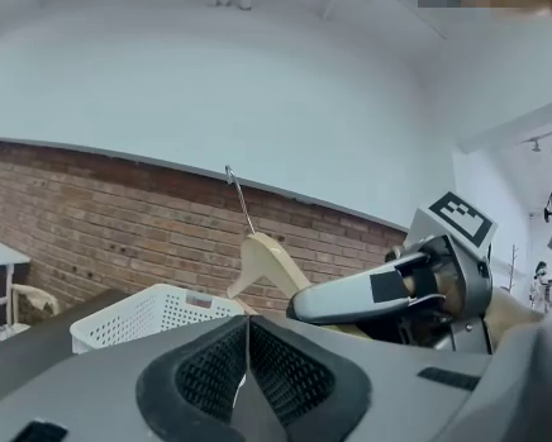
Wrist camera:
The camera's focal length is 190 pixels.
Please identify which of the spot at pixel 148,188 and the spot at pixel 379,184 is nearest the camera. spot at pixel 148,188
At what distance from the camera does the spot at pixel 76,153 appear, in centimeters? 70.6
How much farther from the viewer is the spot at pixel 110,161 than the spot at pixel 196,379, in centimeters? 72.1
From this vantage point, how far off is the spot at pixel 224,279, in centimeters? 91.8
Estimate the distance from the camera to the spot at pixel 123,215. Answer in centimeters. 78.5
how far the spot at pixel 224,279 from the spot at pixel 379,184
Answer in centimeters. 103.4
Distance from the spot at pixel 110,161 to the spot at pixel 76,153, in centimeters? 25.8
